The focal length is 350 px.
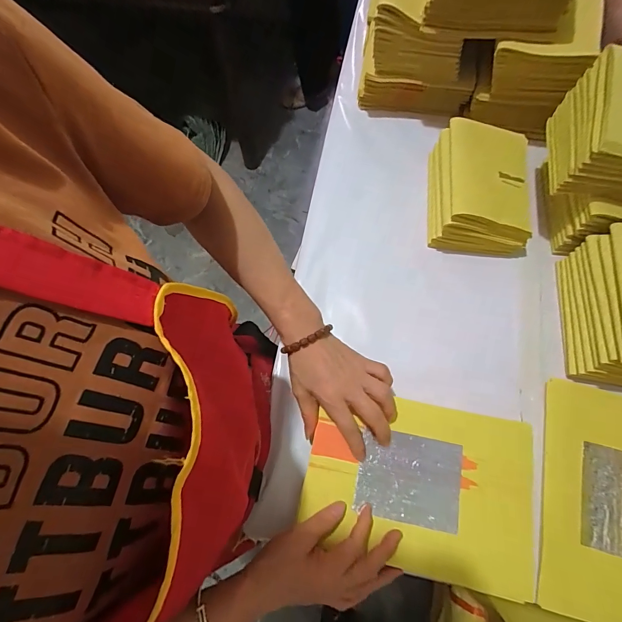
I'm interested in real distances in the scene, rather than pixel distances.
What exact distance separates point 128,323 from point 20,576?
10.7 cm

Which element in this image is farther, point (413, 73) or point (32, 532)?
point (413, 73)

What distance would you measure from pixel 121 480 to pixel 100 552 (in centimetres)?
3.1

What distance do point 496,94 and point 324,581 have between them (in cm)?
63.2

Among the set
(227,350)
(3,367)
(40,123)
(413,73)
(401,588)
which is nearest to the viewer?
(3,367)

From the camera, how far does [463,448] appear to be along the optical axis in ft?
1.226

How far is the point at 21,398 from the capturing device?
142mm

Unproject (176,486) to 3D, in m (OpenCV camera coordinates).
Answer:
(-0.064, 0.084, 0.168)

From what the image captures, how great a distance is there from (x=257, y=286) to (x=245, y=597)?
0.277 m

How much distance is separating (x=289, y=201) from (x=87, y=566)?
161.0 centimetres

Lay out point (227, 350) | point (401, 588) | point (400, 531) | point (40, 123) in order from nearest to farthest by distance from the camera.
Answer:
point (40, 123), point (227, 350), point (400, 531), point (401, 588)

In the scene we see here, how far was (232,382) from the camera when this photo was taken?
266 mm

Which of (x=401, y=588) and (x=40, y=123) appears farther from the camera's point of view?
(x=401, y=588)

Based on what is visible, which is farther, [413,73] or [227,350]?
[413,73]

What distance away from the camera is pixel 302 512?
1.146ft

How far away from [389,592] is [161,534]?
1.285 meters

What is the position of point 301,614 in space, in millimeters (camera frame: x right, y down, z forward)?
(-29, 950, 1106)

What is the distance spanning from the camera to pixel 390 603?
1131 mm

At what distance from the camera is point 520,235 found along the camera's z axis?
45.2cm

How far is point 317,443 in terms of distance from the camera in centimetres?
41.3

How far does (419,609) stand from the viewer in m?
1.108

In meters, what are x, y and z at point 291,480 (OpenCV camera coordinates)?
(-0.022, 0.188, 0.391)

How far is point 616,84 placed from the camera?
1.269ft
